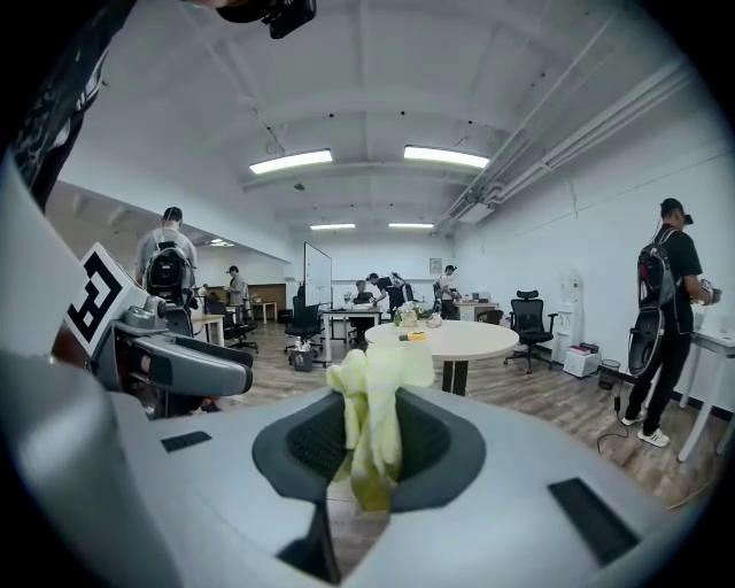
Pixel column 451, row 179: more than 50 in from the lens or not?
yes
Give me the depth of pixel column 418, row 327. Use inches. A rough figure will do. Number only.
50
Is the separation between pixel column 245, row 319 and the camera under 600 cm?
yes
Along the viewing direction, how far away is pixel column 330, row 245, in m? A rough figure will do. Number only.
5.85
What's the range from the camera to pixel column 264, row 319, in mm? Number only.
5662
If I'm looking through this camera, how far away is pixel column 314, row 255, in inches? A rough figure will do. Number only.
105
